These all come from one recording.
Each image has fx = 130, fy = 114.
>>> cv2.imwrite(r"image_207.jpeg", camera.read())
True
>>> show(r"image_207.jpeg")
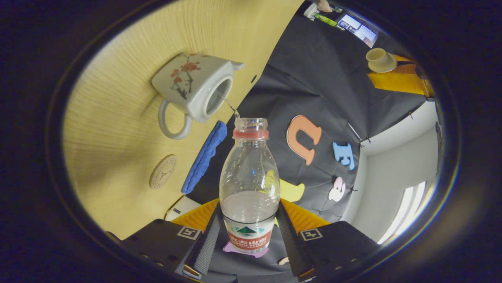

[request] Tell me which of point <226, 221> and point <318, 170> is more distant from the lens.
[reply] Point <318, 170>
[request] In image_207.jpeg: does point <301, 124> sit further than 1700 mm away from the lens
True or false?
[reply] False
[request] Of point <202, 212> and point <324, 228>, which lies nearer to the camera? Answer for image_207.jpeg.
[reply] Point <324, 228>
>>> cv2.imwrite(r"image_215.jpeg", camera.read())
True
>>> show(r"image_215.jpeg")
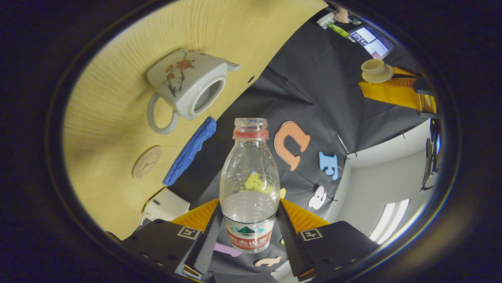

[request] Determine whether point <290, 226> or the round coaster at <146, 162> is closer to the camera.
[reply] Point <290, 226>
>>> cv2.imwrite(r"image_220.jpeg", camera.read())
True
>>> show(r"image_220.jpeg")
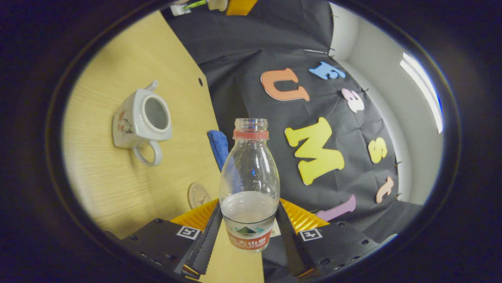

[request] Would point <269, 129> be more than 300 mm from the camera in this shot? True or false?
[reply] True
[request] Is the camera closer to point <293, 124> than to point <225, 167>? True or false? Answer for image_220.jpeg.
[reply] False
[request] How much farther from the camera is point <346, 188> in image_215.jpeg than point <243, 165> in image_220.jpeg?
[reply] 1883 mm
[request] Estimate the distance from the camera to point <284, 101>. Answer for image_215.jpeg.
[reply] About 935 mm
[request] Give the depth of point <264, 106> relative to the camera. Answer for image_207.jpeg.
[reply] About 822 mm
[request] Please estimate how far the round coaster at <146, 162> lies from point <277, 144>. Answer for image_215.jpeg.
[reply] About 758 mm
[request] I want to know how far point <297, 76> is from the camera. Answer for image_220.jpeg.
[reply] About 831 mm
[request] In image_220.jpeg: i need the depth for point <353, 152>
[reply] About 644 mm
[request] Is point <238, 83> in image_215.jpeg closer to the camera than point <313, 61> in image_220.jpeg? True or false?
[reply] True
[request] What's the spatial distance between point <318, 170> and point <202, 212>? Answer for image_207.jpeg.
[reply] About 959 mm
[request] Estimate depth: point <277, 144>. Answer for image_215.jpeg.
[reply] About 846 mm
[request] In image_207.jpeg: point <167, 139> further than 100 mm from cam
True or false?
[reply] True
